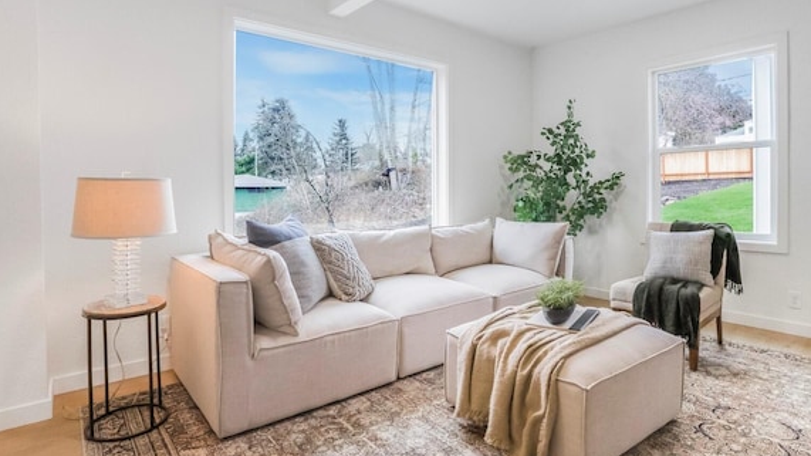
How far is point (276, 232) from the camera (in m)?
2.621
